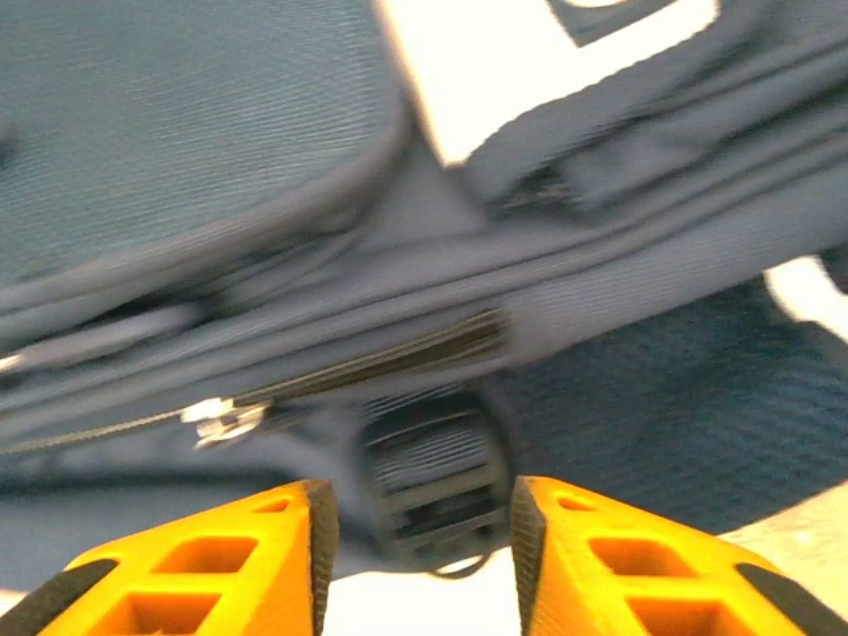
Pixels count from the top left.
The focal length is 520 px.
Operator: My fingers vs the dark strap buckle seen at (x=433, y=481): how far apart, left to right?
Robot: Right by 2 mm
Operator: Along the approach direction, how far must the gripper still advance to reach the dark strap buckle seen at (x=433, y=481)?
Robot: Roughly 20 mm
